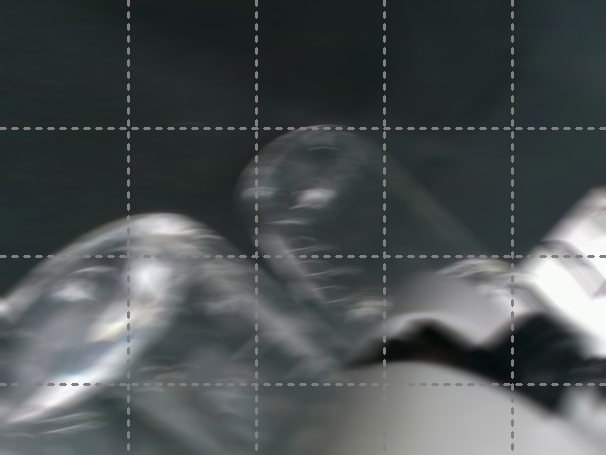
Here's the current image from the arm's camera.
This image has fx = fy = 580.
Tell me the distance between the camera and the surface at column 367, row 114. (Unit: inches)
10.4 inches
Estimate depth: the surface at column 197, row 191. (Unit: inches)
9.5 inches
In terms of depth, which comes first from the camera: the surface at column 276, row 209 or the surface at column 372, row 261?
The surface at column 372, row 261
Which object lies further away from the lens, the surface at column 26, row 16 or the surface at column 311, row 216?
The surface at column 311, row 216
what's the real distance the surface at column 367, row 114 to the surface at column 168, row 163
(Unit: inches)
3.8 inches
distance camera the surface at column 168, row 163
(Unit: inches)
8.8 inches
